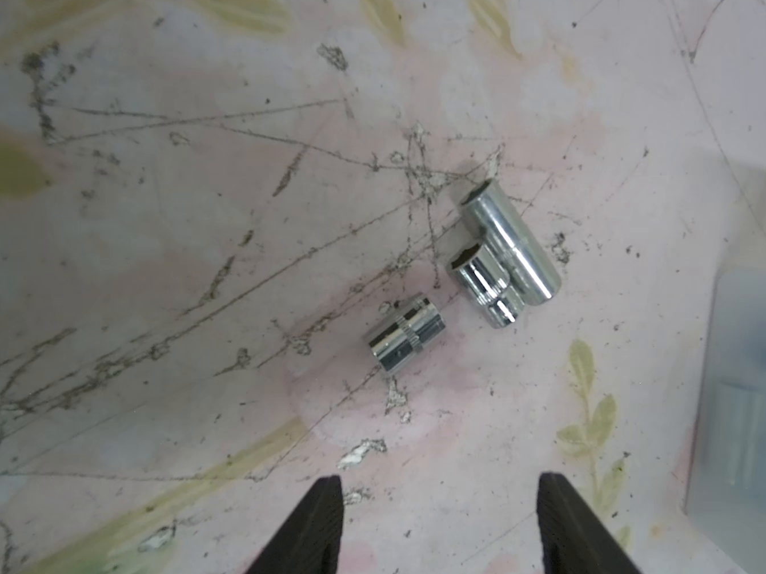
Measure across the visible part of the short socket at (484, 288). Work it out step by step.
Real size: about 1.5 cm
Edge pixels: (472, 298), (507, 272)
Apparent size = sqrt((507 - 472)^2 + (298 - 272)^2) = 44 px
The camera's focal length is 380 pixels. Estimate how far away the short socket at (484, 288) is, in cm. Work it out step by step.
Depth = focal length * real size / apparent size = 380 * 1.5 / 44 = 13.0 cm
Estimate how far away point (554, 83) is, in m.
0.158
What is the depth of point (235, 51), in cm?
11.7
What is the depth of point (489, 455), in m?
0.162
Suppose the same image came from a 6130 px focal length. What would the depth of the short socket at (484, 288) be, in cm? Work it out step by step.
Depth = focal length * real size / apparent size = 6130 * 1.5 / 44 = 209.0 cm
